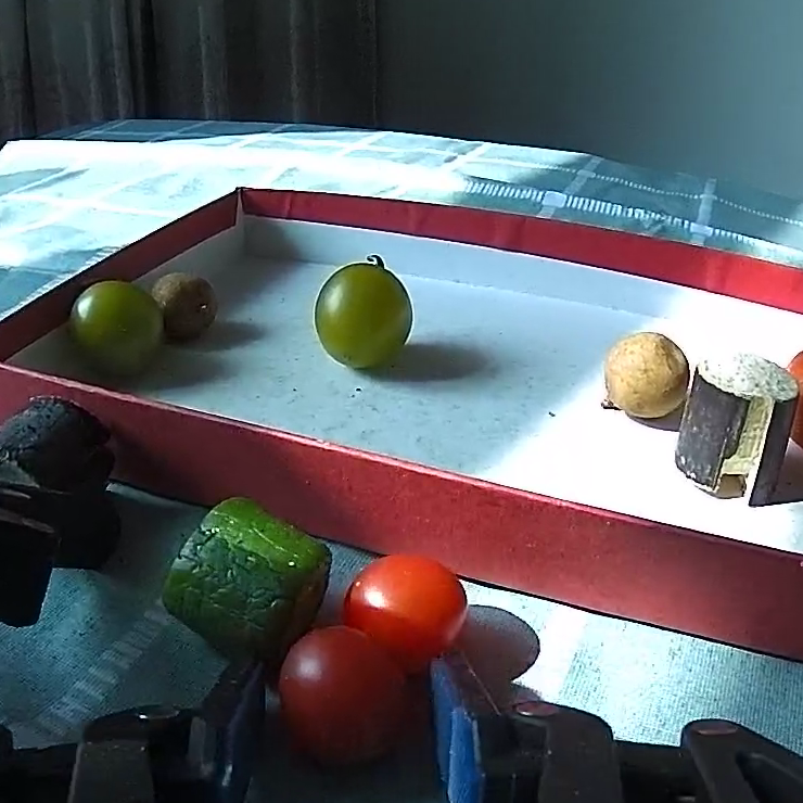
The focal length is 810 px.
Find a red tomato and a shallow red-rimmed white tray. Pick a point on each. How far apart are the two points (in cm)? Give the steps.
Red tomato: pixel (344, 699), depth ≈ 13.6 cm
Shallow red-rimmed white tray: pixel (525, 293), depth ≈ 33.5 cm
Difference in the image plane ≈ 14.1 cm
Depth difference = 33.5 - 13.6 = 19.9 cm
Total distance = sqrt(difference in the image plane^2 + depth difference^2) = sqrt(14.1^2 + 19.9^2) = 24.4 cm
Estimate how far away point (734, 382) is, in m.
0.21
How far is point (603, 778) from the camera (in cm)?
7.8
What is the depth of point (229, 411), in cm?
26.2
